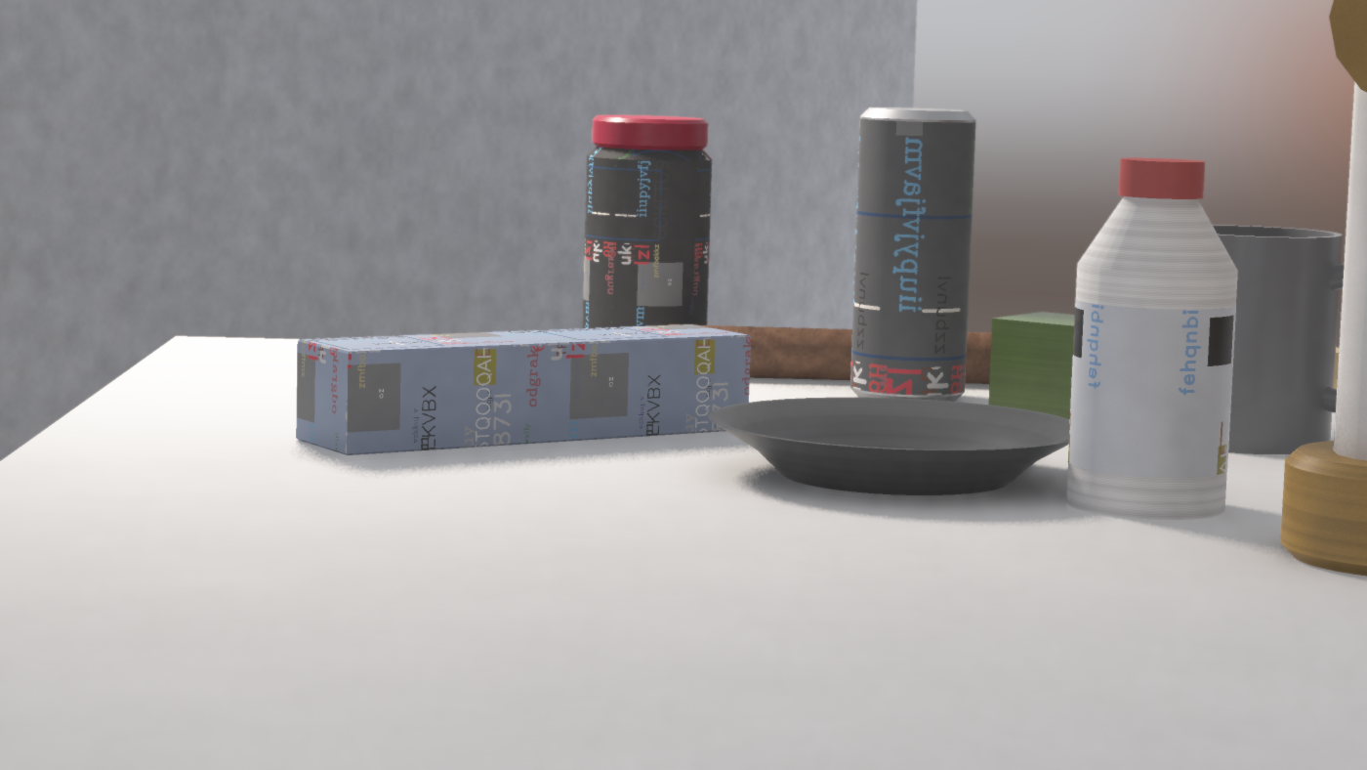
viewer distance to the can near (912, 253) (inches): 49.5
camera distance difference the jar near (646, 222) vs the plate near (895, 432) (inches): 10.2
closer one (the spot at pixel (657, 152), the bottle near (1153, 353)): bottle near (1153, 353)
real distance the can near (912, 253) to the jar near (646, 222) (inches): 6.4
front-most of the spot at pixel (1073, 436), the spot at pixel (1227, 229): spot at pixel (1073, 436)
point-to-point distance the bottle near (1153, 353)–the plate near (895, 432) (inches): 6.3
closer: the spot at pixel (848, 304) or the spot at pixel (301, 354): spot at pixel (301, 354)
